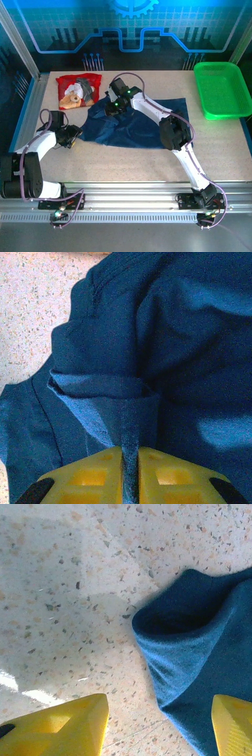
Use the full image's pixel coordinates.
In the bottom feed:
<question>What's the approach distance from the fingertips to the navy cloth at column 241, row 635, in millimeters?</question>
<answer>57 mm</answer>
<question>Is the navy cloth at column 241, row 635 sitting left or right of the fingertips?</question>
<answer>right</answer>
